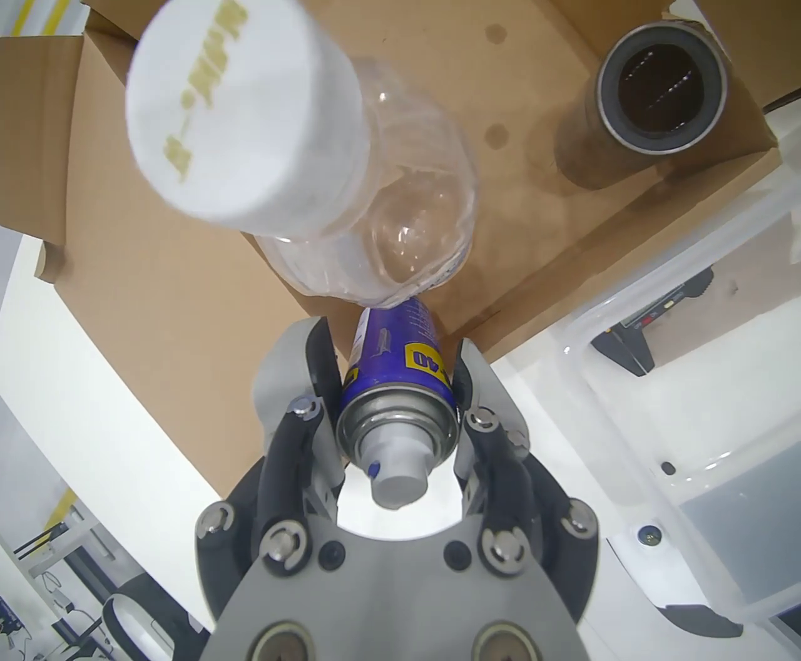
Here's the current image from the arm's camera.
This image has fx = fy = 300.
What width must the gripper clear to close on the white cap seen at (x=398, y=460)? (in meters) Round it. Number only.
0.02
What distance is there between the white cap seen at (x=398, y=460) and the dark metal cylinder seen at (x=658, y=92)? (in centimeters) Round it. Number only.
18
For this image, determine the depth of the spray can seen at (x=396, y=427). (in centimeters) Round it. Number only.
10
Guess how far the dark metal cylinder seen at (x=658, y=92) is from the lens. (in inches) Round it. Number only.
5
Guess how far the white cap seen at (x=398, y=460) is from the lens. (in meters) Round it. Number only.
0.09
